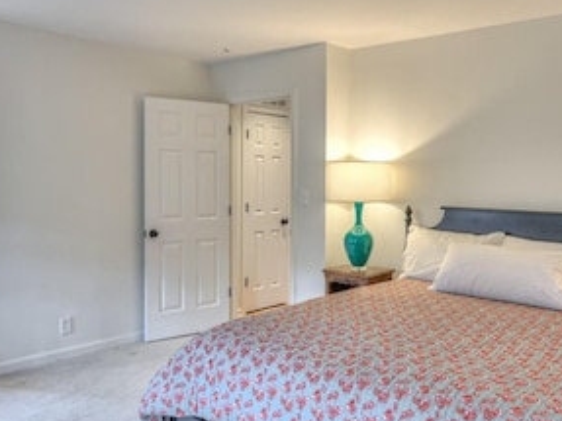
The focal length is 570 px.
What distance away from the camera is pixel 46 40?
163 inches

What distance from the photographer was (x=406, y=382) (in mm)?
1906

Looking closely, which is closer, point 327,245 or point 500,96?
point 500,96

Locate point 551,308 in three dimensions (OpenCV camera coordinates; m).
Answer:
(1.37, 0.49, 2.82)

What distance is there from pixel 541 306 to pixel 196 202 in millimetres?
2972

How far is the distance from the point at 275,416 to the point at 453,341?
78 centimetres

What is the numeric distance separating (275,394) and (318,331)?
393mm

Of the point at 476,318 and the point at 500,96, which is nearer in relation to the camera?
the point at 476,318

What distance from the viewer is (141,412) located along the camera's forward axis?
106 inches

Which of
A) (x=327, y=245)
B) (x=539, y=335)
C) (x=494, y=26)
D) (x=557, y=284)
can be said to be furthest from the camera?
(x=327, y=245)

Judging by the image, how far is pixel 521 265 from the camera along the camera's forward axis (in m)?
2.98

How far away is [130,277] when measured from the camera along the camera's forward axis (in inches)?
186

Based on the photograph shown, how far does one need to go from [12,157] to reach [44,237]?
60cm

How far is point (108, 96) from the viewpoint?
14.8 ft

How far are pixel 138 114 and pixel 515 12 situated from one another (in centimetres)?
292

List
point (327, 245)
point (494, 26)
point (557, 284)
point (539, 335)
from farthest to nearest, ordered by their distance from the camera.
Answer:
point (327, 245) > point (494, 26) > point (557, 284) > point (539, 335)

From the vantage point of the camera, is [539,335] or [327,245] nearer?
[539,335]

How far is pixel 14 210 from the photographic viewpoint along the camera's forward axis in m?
4.05

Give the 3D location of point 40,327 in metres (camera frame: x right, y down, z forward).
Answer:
(-1.68, 0.82, 4.21)

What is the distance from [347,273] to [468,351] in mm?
1898

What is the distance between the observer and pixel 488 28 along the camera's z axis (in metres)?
3.74

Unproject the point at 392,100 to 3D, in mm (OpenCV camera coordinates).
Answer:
(859, -837, 4289)

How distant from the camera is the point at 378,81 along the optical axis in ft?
14.3
